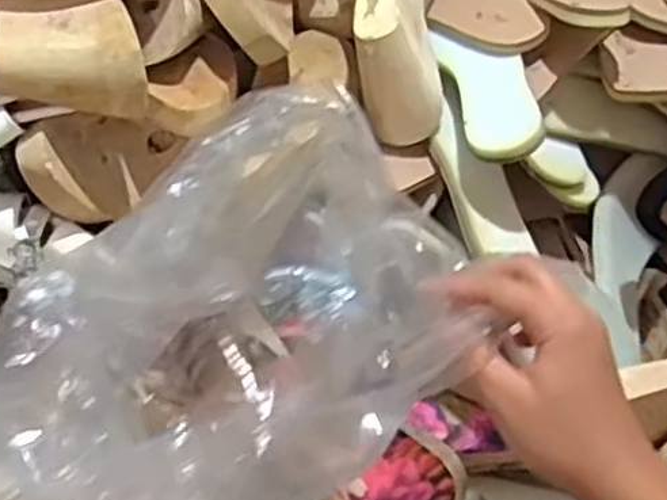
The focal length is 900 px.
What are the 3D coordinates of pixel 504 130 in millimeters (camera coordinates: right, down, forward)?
(113, -79, 591)

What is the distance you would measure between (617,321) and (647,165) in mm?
122

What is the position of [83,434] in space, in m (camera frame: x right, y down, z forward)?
(-0.136, 0.100, 0.500)

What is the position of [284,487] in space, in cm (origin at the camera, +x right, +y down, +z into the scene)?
(-3.0, 14.2, 55.5)

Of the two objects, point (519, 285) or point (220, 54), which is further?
point (220, 54)

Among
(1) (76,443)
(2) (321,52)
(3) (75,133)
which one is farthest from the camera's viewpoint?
(2) (321,52)

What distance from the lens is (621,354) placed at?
0.706 m

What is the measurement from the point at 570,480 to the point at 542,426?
0.084ft

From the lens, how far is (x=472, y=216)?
603 millimetres

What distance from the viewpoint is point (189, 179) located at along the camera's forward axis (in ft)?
1.696

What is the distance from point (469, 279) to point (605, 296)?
300mm

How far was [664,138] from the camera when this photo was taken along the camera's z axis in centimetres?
66.7

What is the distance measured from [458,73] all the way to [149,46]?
0.228 metres

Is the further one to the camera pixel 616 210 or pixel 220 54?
pixel 616 210

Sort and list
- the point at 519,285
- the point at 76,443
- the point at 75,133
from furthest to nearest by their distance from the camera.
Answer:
the point at 75,133
the point at 76,443
the point at 519,285

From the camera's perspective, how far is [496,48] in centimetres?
65.3

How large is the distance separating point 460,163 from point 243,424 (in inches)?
9.10

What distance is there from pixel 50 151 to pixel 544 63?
35.1cm

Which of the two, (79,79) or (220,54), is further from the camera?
(220,54)

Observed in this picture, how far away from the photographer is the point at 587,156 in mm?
665

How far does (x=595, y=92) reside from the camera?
26.28 inches

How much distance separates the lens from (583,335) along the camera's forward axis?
0.410 m

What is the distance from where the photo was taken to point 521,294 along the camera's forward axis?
1.390 ft
